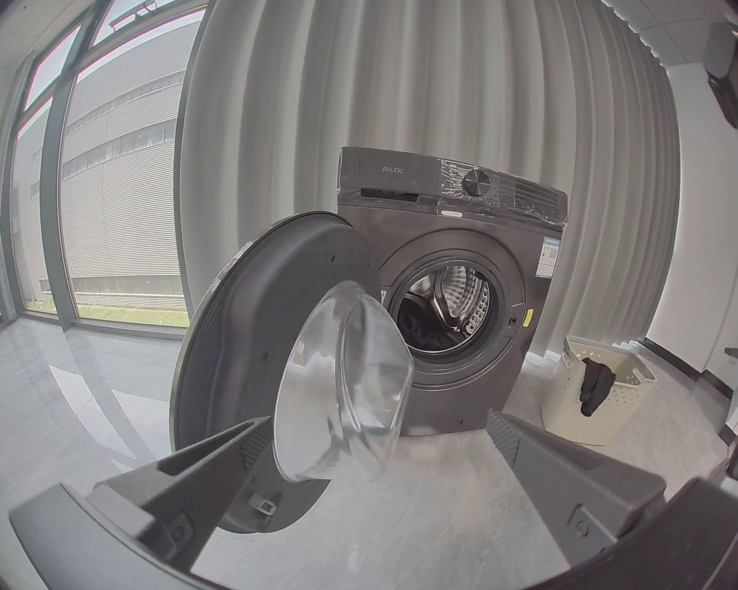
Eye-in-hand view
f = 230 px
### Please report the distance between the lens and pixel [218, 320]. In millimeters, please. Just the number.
143

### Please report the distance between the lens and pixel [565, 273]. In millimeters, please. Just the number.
1011

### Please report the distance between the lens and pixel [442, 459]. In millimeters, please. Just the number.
629

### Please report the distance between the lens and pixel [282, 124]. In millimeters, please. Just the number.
696

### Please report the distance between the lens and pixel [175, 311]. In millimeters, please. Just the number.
1128

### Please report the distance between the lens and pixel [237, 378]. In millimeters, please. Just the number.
148

